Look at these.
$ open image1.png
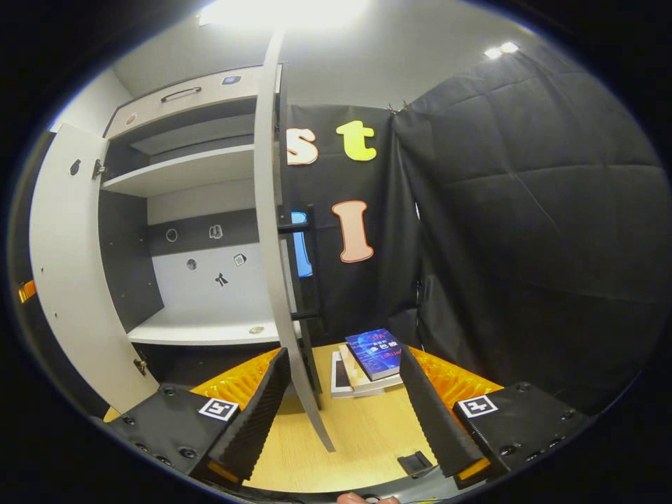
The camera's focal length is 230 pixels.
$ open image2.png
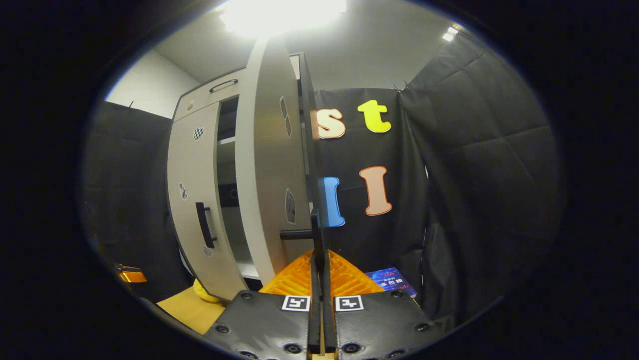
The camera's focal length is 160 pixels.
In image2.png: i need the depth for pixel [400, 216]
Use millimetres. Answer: 868 millimeters.
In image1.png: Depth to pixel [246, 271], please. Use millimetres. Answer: 655 millimeters.
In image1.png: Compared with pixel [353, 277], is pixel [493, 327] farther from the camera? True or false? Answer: False.
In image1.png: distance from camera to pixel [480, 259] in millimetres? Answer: 687 millimeters.
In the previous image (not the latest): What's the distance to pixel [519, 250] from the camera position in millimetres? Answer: 510 millimeters.
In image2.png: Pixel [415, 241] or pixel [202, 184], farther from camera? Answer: Pixel [415, 241].
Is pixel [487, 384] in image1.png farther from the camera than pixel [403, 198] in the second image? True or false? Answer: False.
